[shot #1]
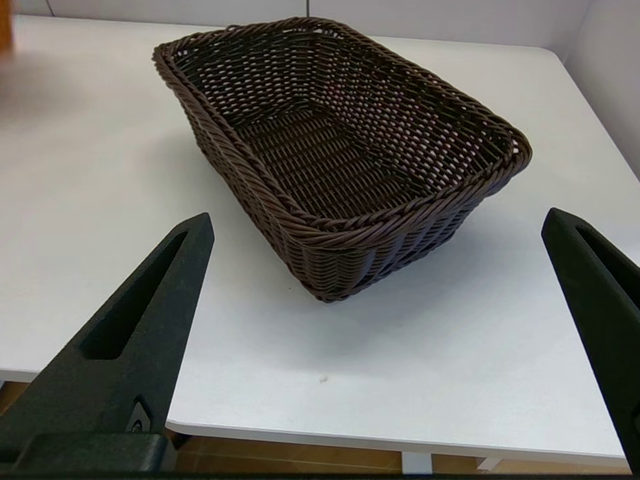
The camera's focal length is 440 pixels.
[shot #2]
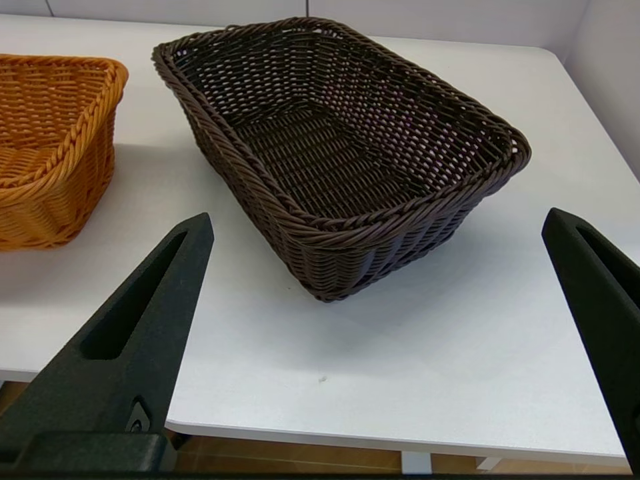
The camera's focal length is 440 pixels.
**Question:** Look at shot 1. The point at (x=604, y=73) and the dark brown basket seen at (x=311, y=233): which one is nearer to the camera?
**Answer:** dark brown basket seen at (x=311, y=233)

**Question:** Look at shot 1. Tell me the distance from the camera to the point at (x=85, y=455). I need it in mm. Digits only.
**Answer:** 55

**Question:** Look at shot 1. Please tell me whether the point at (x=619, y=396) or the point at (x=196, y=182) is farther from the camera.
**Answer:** point at (x=196, y=182)

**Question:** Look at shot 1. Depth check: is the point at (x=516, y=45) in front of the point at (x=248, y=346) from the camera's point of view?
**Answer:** nope

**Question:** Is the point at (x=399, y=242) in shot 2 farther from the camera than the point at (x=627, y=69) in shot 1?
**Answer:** nope

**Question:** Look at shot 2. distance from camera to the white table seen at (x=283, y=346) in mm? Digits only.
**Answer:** 324

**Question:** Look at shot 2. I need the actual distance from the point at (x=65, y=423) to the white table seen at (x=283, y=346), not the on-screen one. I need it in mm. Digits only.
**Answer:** 268

